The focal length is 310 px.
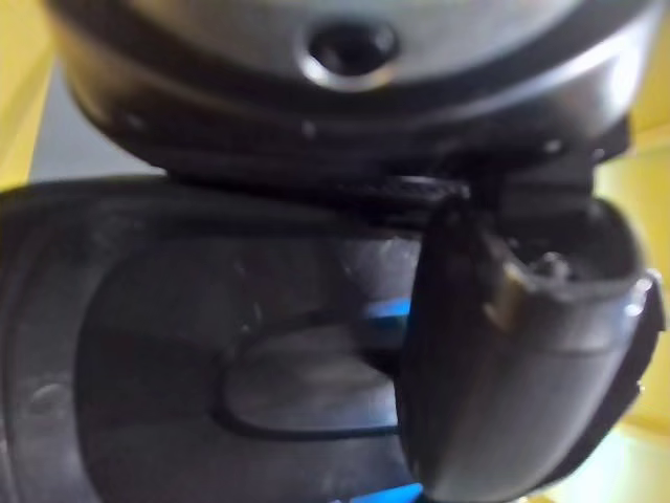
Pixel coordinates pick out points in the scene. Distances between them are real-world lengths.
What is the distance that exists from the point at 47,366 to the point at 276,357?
0.163 ft

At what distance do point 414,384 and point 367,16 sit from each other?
74 millimetres

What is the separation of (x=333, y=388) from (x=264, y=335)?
0.024 m

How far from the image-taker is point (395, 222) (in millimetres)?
70

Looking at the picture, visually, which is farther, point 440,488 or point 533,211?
point 440,488

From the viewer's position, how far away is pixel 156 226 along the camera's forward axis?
2.63 inches

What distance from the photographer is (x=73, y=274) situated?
66mm

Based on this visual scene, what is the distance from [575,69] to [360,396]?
3.17 inches

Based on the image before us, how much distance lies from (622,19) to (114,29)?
65 millimetres

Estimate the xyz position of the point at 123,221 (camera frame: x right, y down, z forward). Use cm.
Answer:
(-4.7, -1.0, 6.5)

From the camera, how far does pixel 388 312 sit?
8.0 cm

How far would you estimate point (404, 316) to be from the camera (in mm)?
80

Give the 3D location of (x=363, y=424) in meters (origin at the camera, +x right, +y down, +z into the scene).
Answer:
(0.004, 0.044, 0.088)

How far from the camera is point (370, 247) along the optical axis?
0.075 m

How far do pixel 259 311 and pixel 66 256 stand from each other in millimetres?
40

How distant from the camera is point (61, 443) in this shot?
0.072 metres

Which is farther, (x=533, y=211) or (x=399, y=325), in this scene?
(x=399, y=325)

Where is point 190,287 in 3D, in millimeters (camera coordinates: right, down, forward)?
(-37, 5, 72)

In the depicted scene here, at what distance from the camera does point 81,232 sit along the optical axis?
0.063 metres

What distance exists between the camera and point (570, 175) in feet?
0.157
